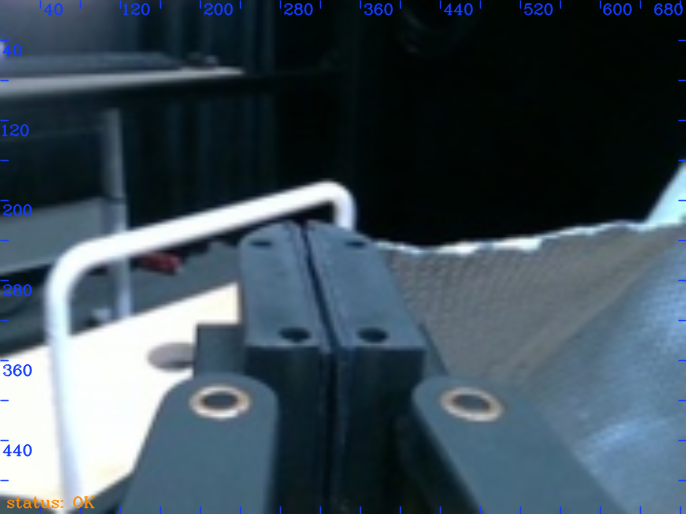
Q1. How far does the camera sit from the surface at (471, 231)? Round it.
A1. Around 168 centimetres.

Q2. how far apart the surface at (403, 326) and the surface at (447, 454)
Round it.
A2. Straight line: 2 centimetres.

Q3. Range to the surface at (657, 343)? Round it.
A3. About 23 centimetres from the camera.

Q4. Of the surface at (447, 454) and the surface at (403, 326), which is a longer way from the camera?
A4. The surface at (403, 326) is further.

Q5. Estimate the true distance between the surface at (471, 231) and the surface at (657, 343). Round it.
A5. About 146 centimetres.

